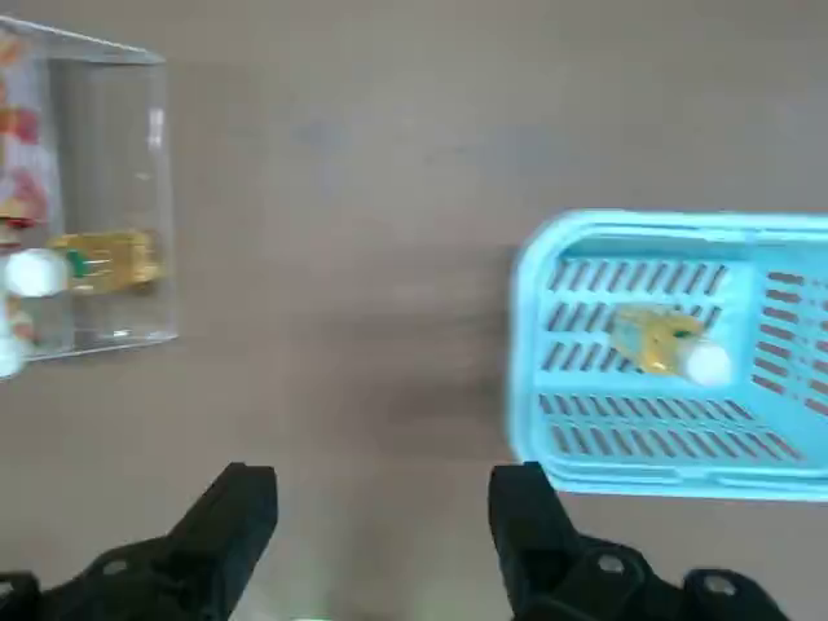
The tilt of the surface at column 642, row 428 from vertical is 5°.
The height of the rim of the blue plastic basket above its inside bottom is 0.181 m.
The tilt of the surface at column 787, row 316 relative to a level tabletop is 85°.
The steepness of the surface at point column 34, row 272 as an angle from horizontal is 5°.
